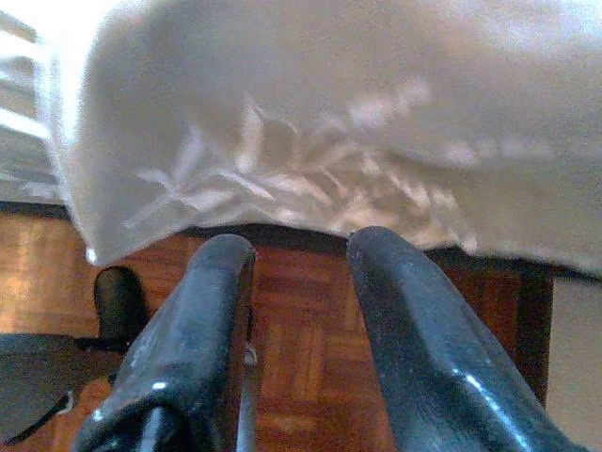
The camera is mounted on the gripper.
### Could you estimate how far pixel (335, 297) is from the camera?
28.1 inches.

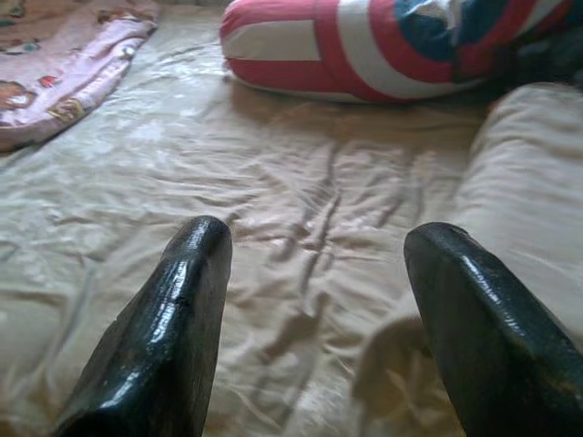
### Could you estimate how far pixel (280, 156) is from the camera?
27.5 inches.

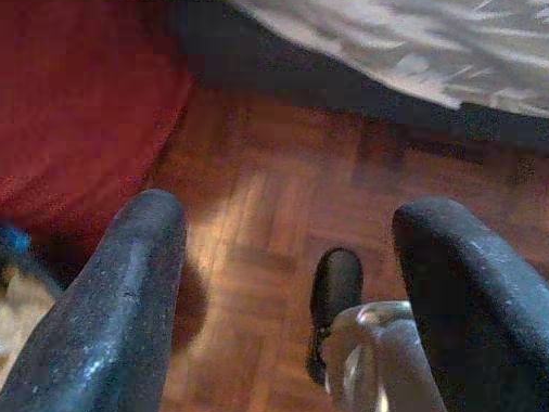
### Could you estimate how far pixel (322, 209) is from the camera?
26.8 inches.

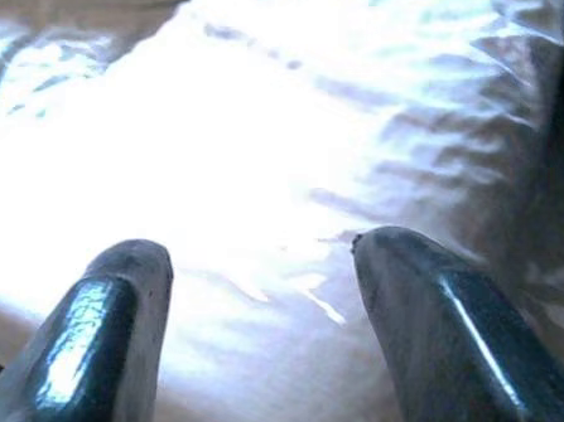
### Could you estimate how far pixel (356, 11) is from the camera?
16.4 inches.

